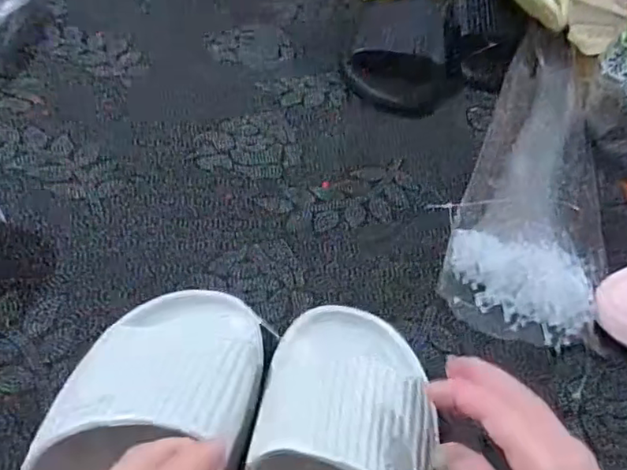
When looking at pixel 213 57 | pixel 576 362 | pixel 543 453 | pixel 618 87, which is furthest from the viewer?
pixel 213 57

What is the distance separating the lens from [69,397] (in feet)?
1.121

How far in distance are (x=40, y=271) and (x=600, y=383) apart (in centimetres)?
41.2

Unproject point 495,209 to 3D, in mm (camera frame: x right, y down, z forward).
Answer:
(161, -23, 523)

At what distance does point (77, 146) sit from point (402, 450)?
385 millimetres

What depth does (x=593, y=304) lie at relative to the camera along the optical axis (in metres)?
0.444

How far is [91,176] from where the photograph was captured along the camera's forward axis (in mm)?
518

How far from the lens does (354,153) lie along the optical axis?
0.571 metres

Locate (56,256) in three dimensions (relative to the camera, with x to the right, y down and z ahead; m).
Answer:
(-0.192, 0.016, 0.459)

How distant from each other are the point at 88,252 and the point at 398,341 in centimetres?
24.3

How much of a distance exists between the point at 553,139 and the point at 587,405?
27.9 centimetres

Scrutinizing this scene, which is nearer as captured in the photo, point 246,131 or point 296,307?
point 296,307

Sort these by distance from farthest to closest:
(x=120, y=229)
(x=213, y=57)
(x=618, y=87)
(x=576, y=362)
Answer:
(x=213, y=57) > (x=618, y=87) > (x=120, y=229) > (x=576, y=362)

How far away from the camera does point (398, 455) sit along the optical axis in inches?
12.79

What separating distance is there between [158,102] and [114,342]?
0.292 metres

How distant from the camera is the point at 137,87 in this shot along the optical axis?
23.76 inches

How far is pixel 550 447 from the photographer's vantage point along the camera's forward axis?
28.5 cm

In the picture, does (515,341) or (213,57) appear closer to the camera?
(515,341)

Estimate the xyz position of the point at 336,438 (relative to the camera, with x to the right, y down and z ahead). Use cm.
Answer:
(1.2, 10.6, 31.7)

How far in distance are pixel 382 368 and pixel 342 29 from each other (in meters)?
0.438

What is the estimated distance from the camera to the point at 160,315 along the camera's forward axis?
1.328 feet

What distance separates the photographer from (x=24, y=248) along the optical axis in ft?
1.505

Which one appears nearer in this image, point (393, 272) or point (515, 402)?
point (515, 402)
